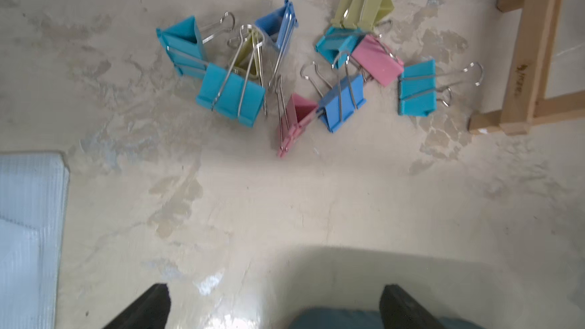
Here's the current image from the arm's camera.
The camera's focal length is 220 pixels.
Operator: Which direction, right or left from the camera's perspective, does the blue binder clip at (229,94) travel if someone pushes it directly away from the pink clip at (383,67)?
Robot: left
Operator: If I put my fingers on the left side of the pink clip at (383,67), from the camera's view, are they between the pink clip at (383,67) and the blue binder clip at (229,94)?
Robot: yes
